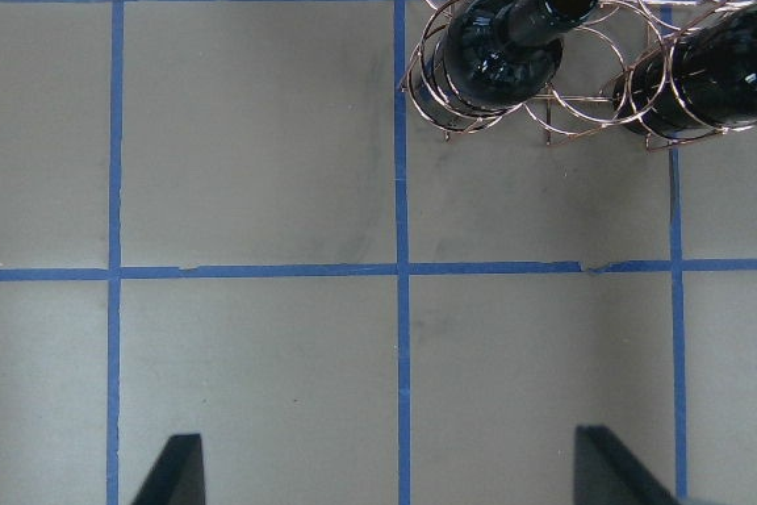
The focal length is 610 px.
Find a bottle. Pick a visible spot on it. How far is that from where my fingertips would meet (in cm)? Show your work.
Where the fingertips would meet: pixel (385, 442), depth ~ 16.0 cm
Bottle: pixel (496, 57), depth ~ 34.6 cm
Ahead = object depth - fingertip depth = 34.6 - 16.0 = 18.6 cm
Right of the fingertips ~ 7.6 cm
Down from the fingertips ~ -15.0 cm
Straight-line distance = sqrt(ahead**2 + right**2 + down**2) = sqrt(18.6**2 + 7.6**2 + (-15.0)**2) = 25.1 cm
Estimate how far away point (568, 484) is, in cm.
51.6
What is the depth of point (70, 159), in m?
0.52
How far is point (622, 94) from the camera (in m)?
0.51
